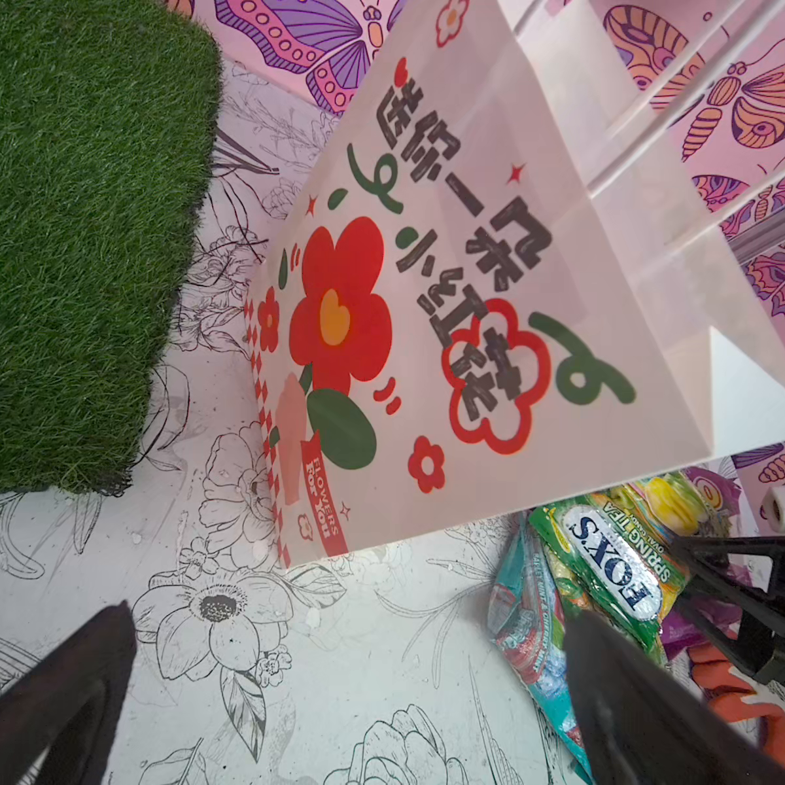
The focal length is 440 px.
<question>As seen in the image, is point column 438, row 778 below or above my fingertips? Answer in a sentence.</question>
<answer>In the image, point column 438, row 778 is below the fingertips.</answer>
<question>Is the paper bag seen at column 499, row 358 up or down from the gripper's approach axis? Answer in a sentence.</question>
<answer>To aim directly at the paper bag seen at column 499, row 358, the end effector must shift, in its own frame, up.</answer>
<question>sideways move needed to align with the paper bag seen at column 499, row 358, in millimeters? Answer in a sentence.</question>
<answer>Laterally, the paper bag seen at column 499, row 358 lies away from the gripper tips by 52 mm to the right.</answer>
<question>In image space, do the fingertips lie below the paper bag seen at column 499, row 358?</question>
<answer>Yes.</answer>
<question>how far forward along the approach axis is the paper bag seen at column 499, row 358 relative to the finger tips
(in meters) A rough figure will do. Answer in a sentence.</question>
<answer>Along the gripper's pointing direction, the paper bag seen at column 499, row 358 lies ahead of the fingertips by 0.08 m.</answer>
